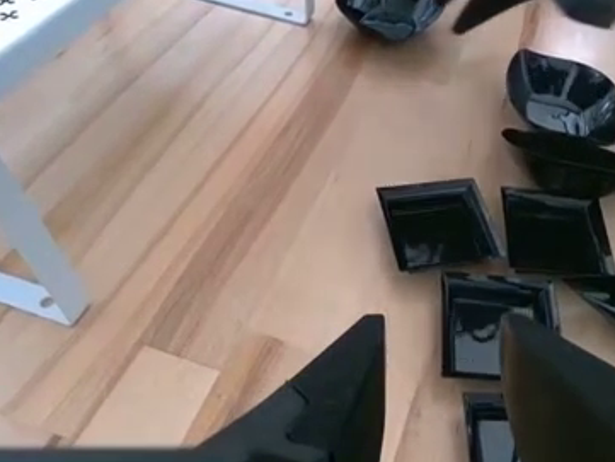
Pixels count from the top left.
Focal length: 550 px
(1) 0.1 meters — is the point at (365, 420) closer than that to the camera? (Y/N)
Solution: Y.
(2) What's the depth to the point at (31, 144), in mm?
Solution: Approx. 382 millimeters.
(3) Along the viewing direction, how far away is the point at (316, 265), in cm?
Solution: Approx. 31.3 centimeters.
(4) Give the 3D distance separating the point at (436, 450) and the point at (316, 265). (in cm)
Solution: Approx. 12.0 centimeters.
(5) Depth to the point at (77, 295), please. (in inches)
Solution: Approx. 11.5 inches.
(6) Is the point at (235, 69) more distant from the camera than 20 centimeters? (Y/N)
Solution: Y.
